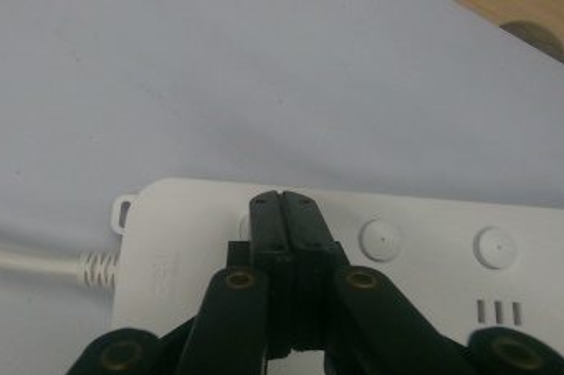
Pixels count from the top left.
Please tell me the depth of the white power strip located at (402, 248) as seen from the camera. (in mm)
The white power strip located at (402, 248) sits about 128 millimetres away.
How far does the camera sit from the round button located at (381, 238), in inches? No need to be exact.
Estimated at 5 inches.
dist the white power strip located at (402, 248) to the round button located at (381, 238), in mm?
9 millimetres
